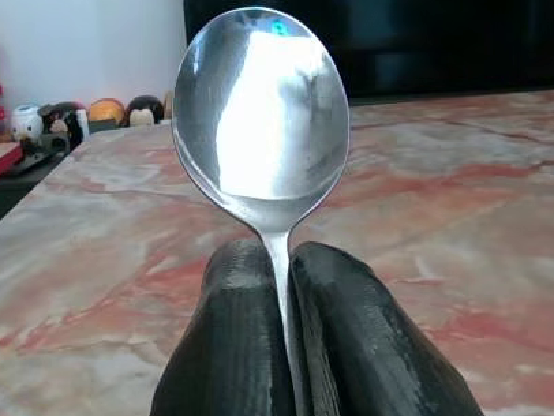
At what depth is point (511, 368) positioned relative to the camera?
0.872ft

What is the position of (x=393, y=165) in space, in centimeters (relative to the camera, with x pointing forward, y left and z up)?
(57.1, -11.6, 4.2)

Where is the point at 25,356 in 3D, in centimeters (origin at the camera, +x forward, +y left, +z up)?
(29.1, 13.9, -8.2)

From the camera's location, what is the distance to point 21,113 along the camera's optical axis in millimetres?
1410

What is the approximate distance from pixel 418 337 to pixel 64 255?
1.274 ft

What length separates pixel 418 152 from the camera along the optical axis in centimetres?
61.3

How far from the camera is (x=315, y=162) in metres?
0.12

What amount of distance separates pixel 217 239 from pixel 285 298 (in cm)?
32.9

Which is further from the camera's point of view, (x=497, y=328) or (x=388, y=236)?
(x=388, y=236)

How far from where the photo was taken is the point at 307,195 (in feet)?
0.39

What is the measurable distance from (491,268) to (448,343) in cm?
9.0

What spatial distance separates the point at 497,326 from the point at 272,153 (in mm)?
226

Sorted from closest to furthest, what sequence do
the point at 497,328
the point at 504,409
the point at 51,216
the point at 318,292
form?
the point at 318,292 < the point at 504,409 < the point at 497,328 < the point at 51,216

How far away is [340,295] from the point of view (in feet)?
0.26

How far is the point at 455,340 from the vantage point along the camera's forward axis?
28.9 centimetres

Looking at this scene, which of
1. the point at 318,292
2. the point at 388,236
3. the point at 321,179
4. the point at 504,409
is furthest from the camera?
the point at 388,236

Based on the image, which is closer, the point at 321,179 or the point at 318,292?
the point at 318,292

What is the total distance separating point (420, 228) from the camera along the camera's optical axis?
42.1 centimetres

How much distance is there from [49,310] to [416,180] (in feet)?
1.12

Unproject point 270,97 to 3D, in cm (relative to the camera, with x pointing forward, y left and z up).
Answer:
(12.1, 0.2, 2.4)

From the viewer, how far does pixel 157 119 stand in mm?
1437

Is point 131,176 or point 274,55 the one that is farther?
point 131,176

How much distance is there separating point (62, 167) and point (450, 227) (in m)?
0.47
